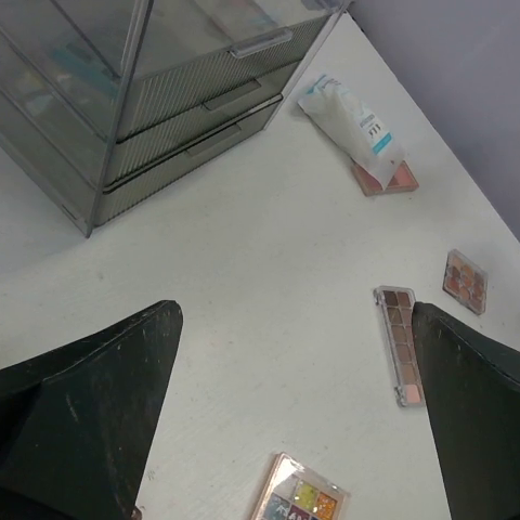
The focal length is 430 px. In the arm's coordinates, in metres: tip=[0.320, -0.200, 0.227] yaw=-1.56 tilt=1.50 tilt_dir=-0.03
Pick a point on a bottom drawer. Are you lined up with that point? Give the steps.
Bottom drawer: pixel (116, 200)
Spot straight below the gripper: (151, 432)
Gap right in the picture ≈ -0.070 m
Gap up in the picture ≈ 0.154 m
Picture right, in the arm's axes = (cos(yaw), sin(yaw)) = (cos(-1.56), sin(-1.56)) = (0.011, -1.000)
Picture up, in the arm's axes = (-sin(yaw), cos(yaw)) = (1.000, 0.011)
Move = gap right × picture right + gap up × picture up = -0.070 × (0.011, -1.000) + 0.154 × (1.000, 0.011) = (0.153, 0.072) m
Goal = tip + move = (0.320, -0.200) + (0.153, 0.072) = (0.473, -0.128) m
Length of the move = √(0.153² + 0.072²) = 0.169 m
Lined up (within 0.02 m)? 0.169 ≥ 0.02, so no
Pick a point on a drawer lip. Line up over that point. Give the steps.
Drawer lip: pixel (275, 102)
Spot straight below the gripper: (151, 432)
Gap right in the picture ≈ 0.044 m
Gap up in the picture ≈ 0.327 m
Picture right, in the arm's axes = (cos(yaw), sin(yaw)) = (cos(-1.56), sin(-1.56)) = (0.011, -1.000)
Picture up, in the arm's axes = (-sin(yaw), cos(yaw)) = (1.000, 0.011)
Move = gap right × picture right + gap up × picture up = 0.044 × (0.011, -1.000) + 0.327 × (1.000, 0.011) = (0.327, -0.040) m
Goal = tip + move = (0.320, -0.200) + (0.327, -0.040) = (0.647, -0.240) m
Length of the move = √(0.327² + (-0.040)²) = 0.329 m
Lined up to begin with (within 0.02 m)? 0.329 ≥ 0.02, so no
